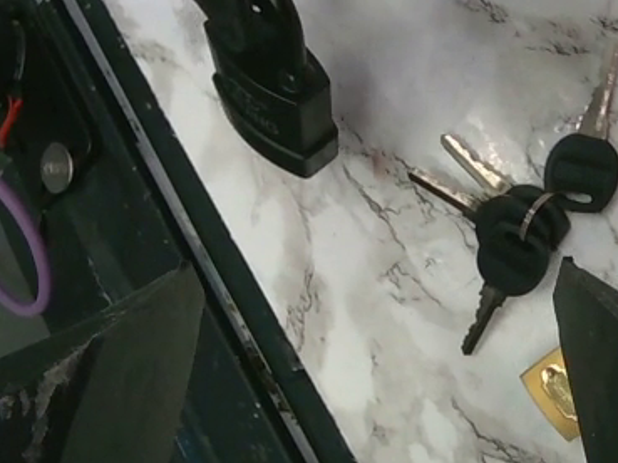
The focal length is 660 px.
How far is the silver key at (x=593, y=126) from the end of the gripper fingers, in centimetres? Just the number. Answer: 12.9
